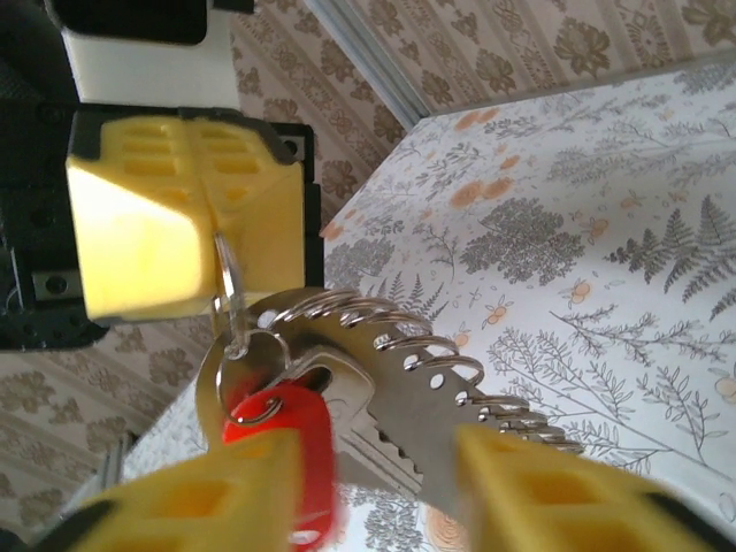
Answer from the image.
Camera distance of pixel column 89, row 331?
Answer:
231 mm.
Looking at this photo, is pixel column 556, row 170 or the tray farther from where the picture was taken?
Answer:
Not in the image.
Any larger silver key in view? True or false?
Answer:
True.
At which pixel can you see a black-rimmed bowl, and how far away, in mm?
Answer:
Not visible.
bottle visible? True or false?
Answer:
False.
